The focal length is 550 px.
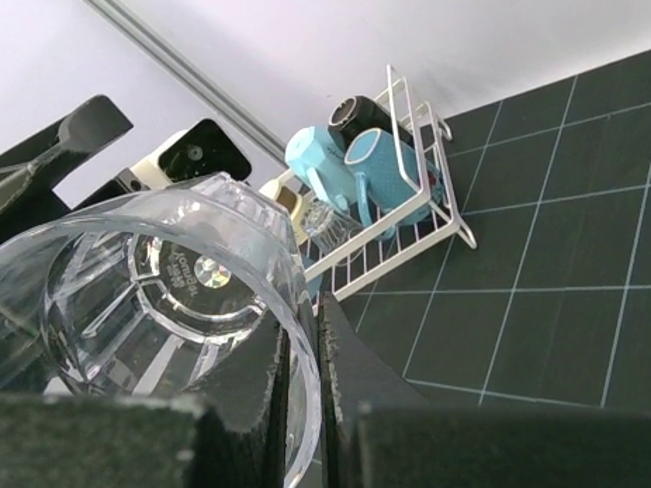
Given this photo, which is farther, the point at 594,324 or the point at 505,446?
the point at 594,324

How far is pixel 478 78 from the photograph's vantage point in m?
0.75

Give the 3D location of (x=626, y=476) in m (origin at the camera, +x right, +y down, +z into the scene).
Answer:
(0.017, 0.013, 0.032)

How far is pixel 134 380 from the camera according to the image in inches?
6.37

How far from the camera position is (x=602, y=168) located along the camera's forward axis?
557 mm

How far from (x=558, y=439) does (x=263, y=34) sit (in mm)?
884

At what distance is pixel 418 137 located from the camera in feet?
2.11

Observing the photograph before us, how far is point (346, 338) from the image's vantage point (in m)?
0.11

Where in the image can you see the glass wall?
[130,312]

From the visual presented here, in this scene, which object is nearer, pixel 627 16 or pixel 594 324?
pixel 594 324

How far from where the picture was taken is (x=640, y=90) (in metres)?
0.58

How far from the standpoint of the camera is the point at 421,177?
22.78 inches

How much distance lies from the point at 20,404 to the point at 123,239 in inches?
5.45

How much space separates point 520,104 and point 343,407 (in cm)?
71.3

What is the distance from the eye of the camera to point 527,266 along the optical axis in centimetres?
55.5

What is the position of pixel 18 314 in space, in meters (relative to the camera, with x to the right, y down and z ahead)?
(-0.080, 0.018, 0.142)

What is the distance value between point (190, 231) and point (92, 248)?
50mm

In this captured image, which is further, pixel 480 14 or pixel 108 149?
pixel 108 149
